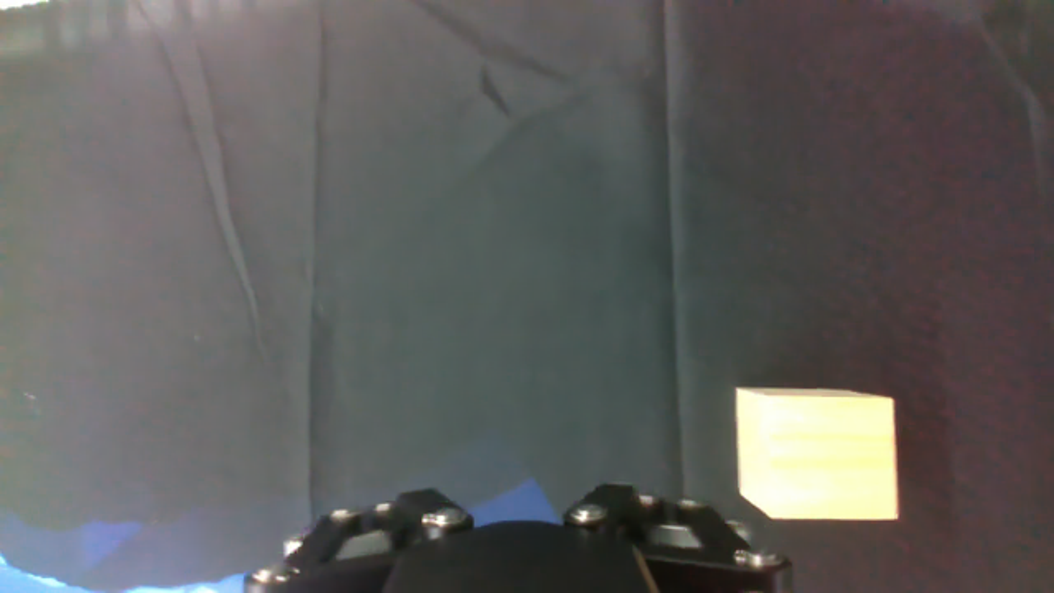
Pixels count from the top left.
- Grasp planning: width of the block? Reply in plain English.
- Close to 7.8 cm.
